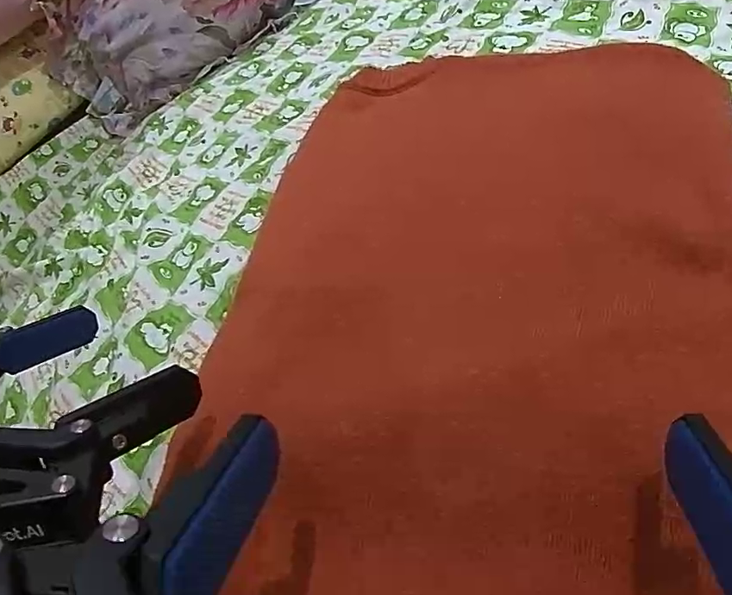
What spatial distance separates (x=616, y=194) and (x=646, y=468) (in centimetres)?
9.8

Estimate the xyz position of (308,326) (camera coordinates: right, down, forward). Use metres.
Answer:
(-0.022, 0.011, 0.203)

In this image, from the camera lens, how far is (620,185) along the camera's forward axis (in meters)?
0.171

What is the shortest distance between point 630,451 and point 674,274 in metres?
0.060

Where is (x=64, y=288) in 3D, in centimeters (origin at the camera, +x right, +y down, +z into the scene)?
(-24.6, -0.5, 38.1)

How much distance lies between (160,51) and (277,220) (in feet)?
1.272

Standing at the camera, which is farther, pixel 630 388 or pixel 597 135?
pixel 597 135

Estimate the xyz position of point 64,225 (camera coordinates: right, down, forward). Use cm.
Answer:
(-29.8, -6.5, 45.6)

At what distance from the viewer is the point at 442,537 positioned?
0.136 meters

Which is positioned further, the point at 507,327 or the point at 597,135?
the point at 597,135

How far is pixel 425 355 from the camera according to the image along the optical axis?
0.559ft

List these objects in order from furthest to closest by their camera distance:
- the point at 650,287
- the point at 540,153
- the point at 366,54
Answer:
1. the point at 366,54
2. the point at 540,153
3. the point at 650,287

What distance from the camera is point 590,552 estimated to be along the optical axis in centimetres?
11.5

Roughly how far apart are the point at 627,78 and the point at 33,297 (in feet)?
1.533

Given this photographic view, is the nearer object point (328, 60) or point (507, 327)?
point (507, 327)

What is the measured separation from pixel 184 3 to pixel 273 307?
453mm

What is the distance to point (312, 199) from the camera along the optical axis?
24.9cm

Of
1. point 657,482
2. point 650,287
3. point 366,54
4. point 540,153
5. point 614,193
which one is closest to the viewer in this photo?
point 657,482

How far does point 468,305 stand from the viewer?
17.4 centimetres

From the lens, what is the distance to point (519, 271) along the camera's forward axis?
0.173 metres

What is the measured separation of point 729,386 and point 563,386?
0.049 metres

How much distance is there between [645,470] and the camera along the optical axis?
120 mm

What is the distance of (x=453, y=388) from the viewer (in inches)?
6.23
